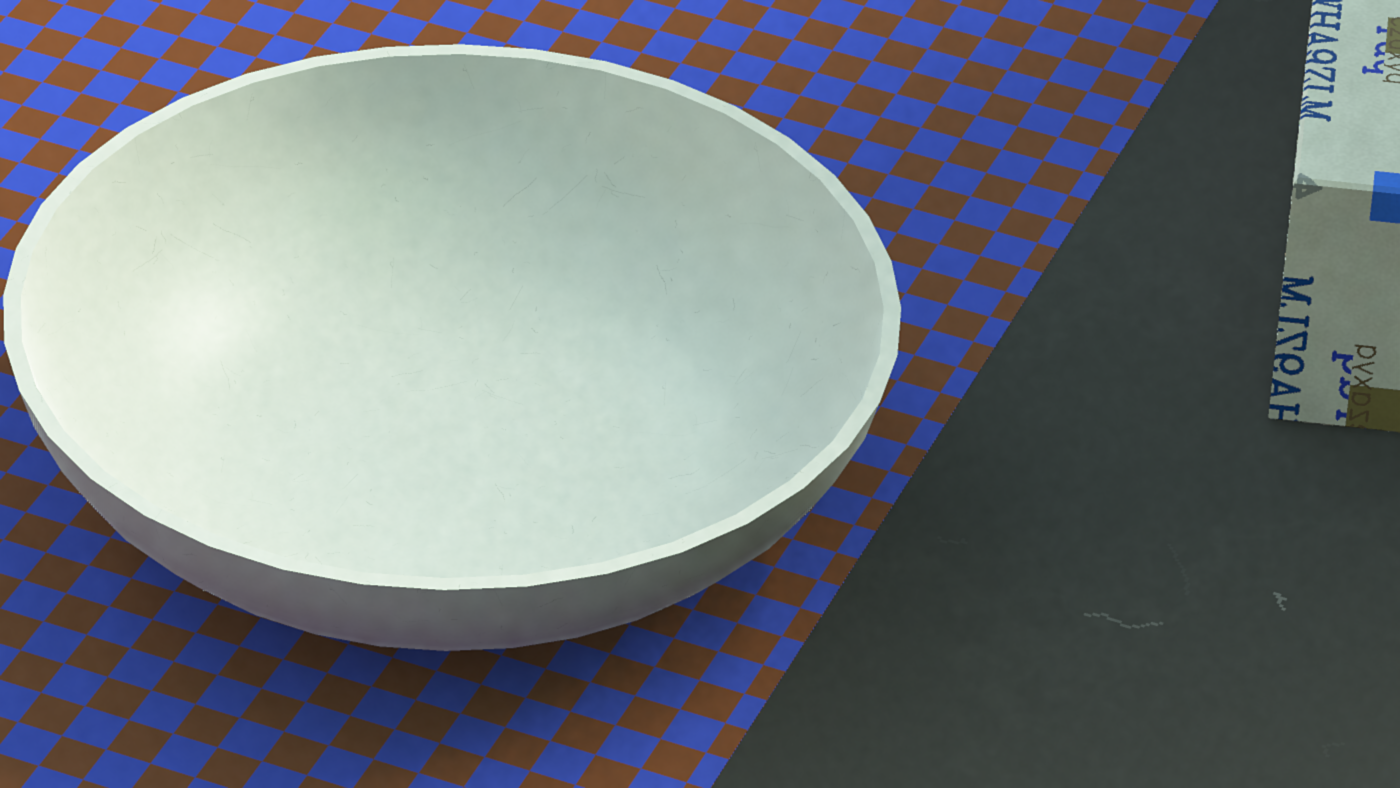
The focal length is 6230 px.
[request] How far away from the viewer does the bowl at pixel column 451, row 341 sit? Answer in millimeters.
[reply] 1129 millimeters
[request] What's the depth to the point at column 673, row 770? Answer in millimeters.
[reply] 1045 millimeters
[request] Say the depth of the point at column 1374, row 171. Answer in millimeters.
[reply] 1094 millimeters
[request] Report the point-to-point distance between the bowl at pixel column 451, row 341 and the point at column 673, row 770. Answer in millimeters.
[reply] 118 millimeters
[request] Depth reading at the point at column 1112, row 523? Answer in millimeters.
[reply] 1100 millimeters
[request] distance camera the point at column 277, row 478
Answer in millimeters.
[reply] 1097 millimeters
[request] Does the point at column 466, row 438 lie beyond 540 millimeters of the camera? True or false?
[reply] True
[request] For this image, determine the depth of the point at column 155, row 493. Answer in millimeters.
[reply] 1081 millimeters
